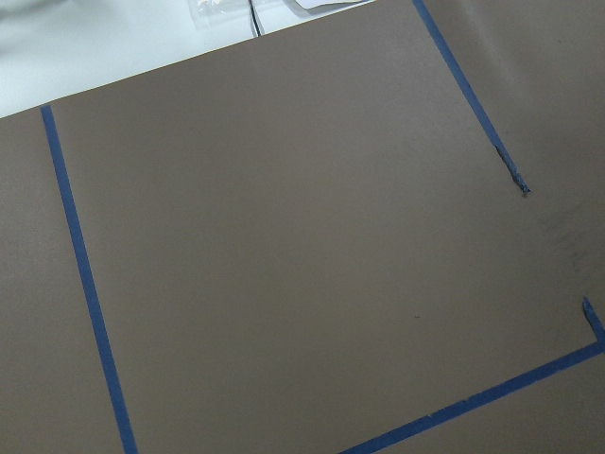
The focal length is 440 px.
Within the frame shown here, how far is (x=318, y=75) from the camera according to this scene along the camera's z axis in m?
0.45

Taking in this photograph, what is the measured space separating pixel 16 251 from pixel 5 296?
0.04m

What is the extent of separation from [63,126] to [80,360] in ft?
0.74

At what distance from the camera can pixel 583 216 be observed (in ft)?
1.35

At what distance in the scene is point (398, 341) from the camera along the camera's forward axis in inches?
14.88

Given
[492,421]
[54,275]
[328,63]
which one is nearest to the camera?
[492,421]

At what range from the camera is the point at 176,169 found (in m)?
0.42

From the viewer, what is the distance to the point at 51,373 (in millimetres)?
367

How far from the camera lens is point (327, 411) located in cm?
36.2

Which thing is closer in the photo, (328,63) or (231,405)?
(231,405)

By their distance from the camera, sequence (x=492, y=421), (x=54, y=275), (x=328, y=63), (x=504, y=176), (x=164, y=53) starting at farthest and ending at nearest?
(x=164, y=53) > (x=328, y=63) > (x=504, y=176) > (x=54, y=275) > (x=492, y=421)

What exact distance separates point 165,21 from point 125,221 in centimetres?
33.0

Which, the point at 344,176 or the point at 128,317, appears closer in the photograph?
the point at 128,317

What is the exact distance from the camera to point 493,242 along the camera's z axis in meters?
0.40

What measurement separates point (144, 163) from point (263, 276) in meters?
0.16

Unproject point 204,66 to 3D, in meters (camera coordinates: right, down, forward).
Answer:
(-0.101, -0.167, 0.451)

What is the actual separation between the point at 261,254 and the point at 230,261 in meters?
0.03

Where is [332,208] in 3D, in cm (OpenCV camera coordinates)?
(2.7, -2.0, 41.0)

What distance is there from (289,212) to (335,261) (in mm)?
62

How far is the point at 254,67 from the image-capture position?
451 mm

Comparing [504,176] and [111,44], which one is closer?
[504,176]

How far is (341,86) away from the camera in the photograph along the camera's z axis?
44.6cm

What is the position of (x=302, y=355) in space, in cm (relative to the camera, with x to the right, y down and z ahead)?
(-0.1, 10.7, 37.4)
